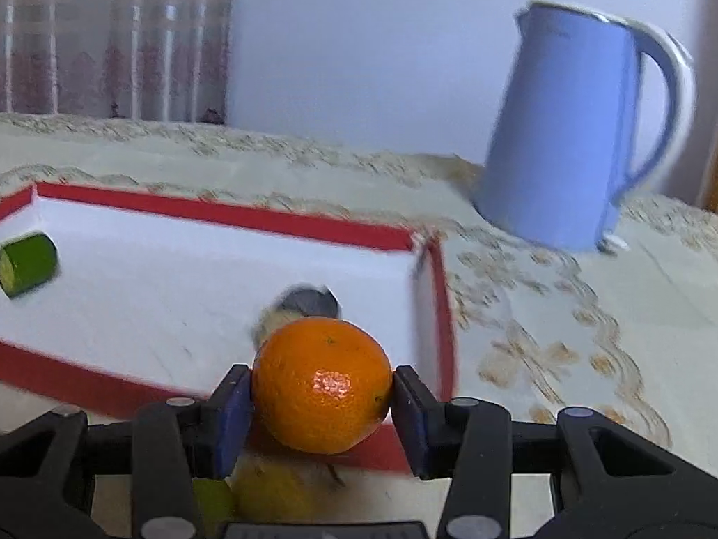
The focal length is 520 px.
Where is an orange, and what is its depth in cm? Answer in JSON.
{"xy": [320, 374], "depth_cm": 12.6}
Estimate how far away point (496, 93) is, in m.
1.037
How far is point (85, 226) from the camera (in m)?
0.378
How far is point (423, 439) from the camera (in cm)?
9.5
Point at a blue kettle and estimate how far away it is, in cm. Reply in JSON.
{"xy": [556, 176], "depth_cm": 44.5}
